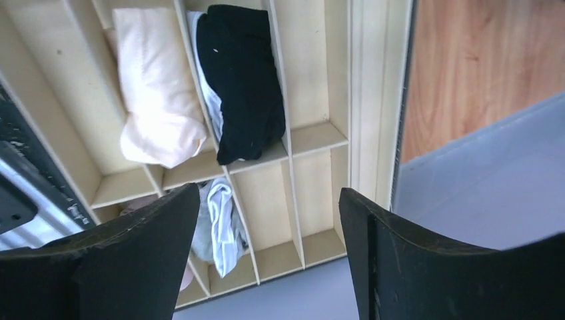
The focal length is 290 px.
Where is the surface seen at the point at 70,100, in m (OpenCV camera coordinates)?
(-0.168, -0.047, 0.228)

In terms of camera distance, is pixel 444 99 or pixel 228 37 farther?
pixel 444 99

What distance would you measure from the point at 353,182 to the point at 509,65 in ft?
0.79

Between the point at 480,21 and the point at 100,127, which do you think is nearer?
the point at 100,127

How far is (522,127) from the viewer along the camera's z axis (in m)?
0.39

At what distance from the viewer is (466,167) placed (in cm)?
38.0

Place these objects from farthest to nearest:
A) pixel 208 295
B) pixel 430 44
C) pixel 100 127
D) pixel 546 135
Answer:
pixel 546 135
pixel 208 295
pixel 430 44
pixel 100 127

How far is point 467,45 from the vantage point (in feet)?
1.00

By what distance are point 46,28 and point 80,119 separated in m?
0.07

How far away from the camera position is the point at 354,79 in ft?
0.78

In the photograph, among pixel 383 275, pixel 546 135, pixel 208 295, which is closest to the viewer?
pixel 383 275

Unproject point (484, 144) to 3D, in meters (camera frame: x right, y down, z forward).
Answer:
(0.277, -0.019, 0.383)

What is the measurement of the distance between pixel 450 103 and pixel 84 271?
383mm

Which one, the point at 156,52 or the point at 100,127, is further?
the point at 100,127

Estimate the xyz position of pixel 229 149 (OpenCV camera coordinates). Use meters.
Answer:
(-0.039, -0.007, 0.223)

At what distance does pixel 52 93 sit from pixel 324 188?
10.89 inches

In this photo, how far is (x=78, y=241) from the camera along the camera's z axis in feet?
0.25

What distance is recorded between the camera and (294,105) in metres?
0.28

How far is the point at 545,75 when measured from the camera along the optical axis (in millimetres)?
357

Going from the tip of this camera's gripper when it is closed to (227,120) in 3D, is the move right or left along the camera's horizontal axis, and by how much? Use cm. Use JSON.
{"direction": "left", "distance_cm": 3.3}

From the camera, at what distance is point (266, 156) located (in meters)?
0.26

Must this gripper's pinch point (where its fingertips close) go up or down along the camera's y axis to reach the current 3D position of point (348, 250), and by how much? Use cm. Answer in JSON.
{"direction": "down", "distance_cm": 2.4}

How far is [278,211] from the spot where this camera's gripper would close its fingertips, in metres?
0.20

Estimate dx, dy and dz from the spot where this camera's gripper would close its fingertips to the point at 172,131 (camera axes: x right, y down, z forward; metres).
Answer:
(-0.071, -0.038, 0.056)

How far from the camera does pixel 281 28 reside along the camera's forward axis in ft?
0.80

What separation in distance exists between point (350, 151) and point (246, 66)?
131 mm

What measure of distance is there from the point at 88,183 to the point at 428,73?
0.35 meters
